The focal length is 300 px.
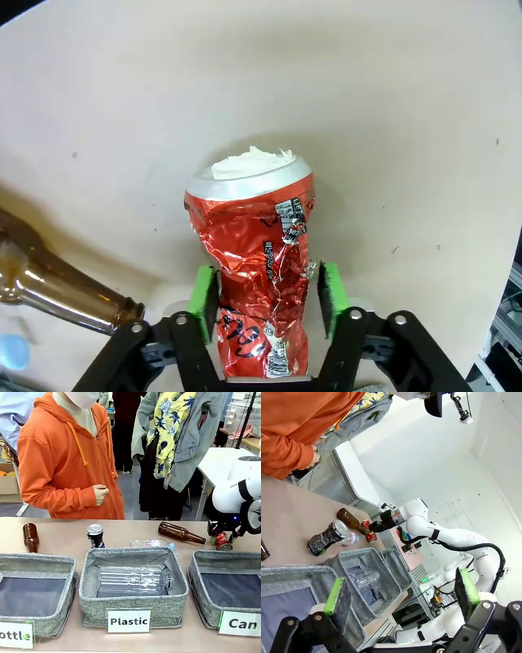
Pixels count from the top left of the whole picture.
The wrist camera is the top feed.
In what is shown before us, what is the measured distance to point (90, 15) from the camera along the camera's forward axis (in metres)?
0.12

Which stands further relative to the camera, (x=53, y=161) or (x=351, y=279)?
(x=351, y=279)

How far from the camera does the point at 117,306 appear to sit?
0.462ft

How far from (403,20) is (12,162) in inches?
9.70

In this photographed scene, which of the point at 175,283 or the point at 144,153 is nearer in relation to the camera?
the point at 144,153

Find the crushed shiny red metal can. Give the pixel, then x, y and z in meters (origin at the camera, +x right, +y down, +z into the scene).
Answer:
(253, 230), at (-0.003, 0.014, 0.117)

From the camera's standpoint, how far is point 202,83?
0.445 ft

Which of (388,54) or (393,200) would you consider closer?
(388,54)

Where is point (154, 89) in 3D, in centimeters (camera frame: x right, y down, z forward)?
(-5.3, -5.3, 13.5)

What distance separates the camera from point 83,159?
0.14 meters

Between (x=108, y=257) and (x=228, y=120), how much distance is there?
0.11m

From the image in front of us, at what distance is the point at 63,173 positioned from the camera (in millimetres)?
145

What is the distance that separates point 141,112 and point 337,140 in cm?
10.1

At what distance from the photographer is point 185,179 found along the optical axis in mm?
150

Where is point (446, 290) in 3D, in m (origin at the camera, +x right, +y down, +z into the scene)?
(0.139, 0.069, 0.183)

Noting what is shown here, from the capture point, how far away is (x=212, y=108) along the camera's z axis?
14.0 centimetres

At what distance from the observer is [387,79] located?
13.8 centimetres
